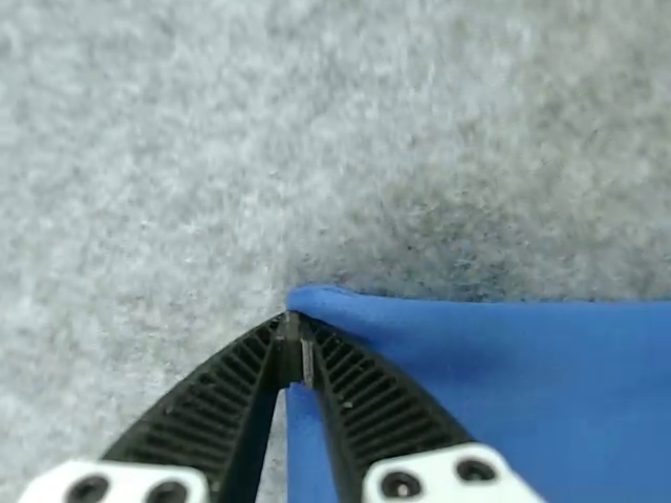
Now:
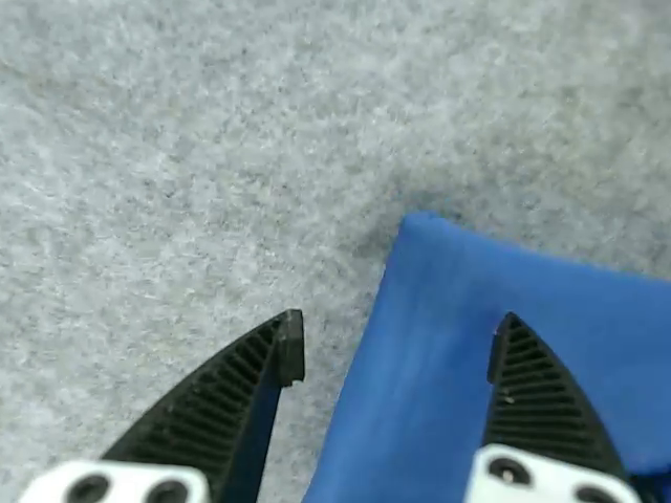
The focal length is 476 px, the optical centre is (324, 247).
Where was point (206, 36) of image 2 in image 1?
[27, 164]
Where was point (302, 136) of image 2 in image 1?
[172, 245]
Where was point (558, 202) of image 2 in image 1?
[497, 254]
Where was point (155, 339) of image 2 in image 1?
hidden
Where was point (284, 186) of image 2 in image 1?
[171, 302]
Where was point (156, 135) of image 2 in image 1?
[14, 279]
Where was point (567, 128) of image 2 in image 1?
[479, 168]
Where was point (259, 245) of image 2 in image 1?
[167, 370]
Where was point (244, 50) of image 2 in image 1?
[75, 169]
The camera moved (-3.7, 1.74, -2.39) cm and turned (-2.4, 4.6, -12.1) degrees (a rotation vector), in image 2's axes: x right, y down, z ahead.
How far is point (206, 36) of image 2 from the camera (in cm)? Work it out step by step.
Match in image 1: (27, 164)
Lens distortion: small
Without the rotation = (27, 164) rotated by (2.4, -4.6, 12.1) degrees = (-4, 69)
Shift in x = -4 - 206 = -210 px
Pixels from centre = -4 - 324 = -328 px
Depth = (focal length × move right - pixels from centre × move ahead) / shift = (476 × (-3.7) - (-328) × (-2.39)) / (-210) = (-1761.2 - 783.92) / (-210) = -2545.12 / (-210) = 12.1 cm
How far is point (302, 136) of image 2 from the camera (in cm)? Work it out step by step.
Match in image 1: (172, 245)
Lens distortion: small
Without the rotation = (172, 245) rotated by (2.4, -4.6, 12.1) degrees = (135, 188)
Shift in x = 135 - 302 = -167 px
Pixels from centre = 135 - 324 = -189 px
Depth = (focal length × move right - pixels from centre × move ahead) / shift = (476 × (-3.7) - (-189) × (-2.39)) / (-167) = (-1761.2 - 451.71) / (-167) = -2212.91 / (-167) = 13.3 cm
